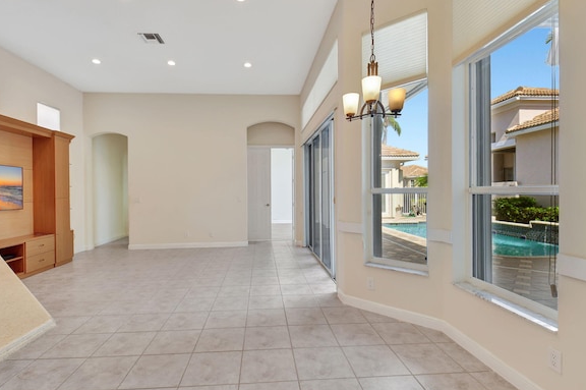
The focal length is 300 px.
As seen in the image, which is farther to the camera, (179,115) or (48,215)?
(179,115)

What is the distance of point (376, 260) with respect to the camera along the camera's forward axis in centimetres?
339

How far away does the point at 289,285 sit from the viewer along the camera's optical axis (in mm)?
4298

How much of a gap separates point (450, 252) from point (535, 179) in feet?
2.98

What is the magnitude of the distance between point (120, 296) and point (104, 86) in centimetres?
487

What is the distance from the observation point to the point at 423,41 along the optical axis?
2954 millimetres

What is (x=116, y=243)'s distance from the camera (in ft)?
24.7

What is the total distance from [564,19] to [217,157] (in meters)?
6.28

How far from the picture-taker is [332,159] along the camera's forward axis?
4.65 m

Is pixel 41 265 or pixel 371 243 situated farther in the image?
pixel 41 265

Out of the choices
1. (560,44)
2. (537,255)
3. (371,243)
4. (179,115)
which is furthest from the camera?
(179,115)

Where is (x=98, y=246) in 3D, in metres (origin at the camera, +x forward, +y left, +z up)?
(7.13, 4.82, -1.28)

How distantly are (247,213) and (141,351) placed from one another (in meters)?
5.14

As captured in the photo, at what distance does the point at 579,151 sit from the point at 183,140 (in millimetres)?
6823

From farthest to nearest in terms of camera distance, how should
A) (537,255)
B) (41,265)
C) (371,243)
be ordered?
1. (41,265)
2. (371,243)
3. (537,255)

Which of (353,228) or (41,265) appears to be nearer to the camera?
(353,228)

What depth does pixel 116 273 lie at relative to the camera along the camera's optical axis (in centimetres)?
490

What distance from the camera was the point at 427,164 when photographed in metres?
2.98

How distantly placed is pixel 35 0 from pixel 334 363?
5261 mm

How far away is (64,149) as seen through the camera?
18.0 feet

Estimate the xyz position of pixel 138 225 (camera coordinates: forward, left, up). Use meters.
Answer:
(6.86, 3.66, -0.72)

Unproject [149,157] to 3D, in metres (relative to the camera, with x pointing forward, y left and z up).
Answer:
(6.88, 3.43, 0.89)

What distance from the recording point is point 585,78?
169cm
